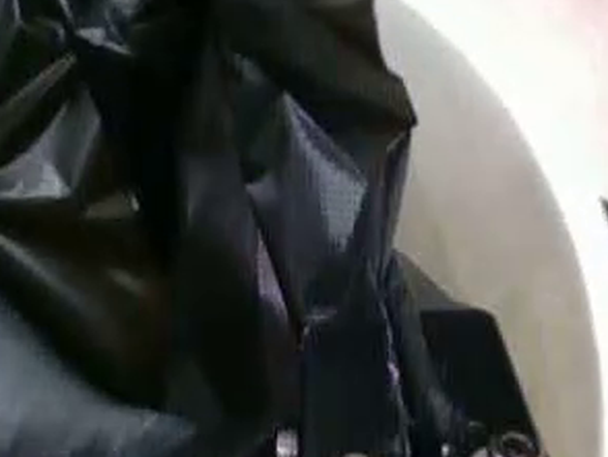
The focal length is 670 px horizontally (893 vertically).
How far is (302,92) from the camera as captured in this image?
13.8 centimetres

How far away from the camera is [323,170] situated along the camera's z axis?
5.24 inches

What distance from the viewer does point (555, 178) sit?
0.21m

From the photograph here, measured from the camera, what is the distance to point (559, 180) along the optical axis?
0.21 meters

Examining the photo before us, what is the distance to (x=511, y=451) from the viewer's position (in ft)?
0.30

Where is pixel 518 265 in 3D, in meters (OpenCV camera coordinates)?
(0.072, 0.009, 0.226)

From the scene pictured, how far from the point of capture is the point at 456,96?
0.23 meters

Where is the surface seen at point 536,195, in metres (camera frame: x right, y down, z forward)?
(0.075, -0.008, 0.216)

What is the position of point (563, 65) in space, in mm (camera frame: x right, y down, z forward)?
(179, -84, 464)

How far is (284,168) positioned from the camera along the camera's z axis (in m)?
0.14

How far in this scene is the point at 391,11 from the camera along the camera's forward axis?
236 millimetres

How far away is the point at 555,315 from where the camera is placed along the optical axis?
0.21 metres

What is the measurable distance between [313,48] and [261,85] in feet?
0.04

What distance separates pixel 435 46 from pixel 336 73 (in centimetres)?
10.6
